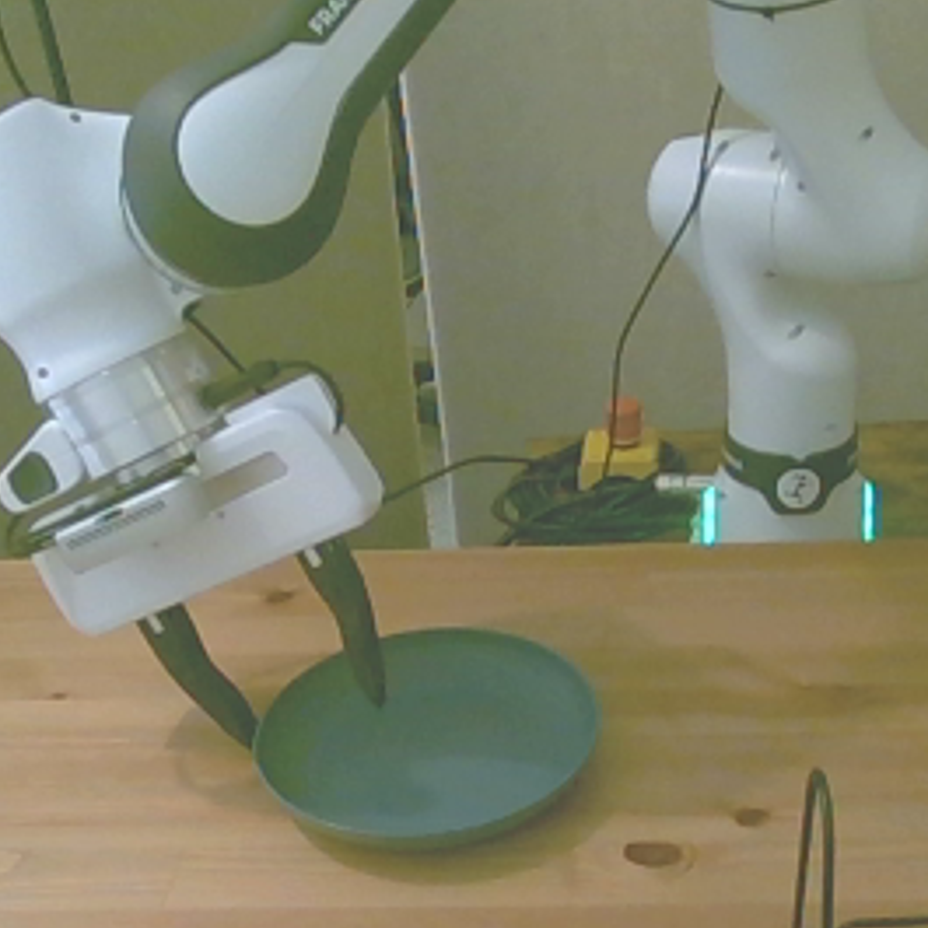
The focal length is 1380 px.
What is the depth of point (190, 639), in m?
0.778
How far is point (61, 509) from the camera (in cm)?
73.4
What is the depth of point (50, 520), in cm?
73.8
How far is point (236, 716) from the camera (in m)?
0.794
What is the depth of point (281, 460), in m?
0.711
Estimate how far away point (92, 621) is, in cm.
77.2
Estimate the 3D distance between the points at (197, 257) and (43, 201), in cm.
9.8
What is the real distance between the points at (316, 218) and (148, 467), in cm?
16.4
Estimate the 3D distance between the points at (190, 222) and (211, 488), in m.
0.155
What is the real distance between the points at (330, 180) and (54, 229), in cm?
14.2
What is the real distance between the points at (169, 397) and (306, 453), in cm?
7.4
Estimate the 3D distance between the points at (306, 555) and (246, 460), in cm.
5.9
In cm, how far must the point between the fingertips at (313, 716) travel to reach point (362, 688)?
4.6
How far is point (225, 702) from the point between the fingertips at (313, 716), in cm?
5.0
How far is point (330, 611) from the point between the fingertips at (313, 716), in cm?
7.6
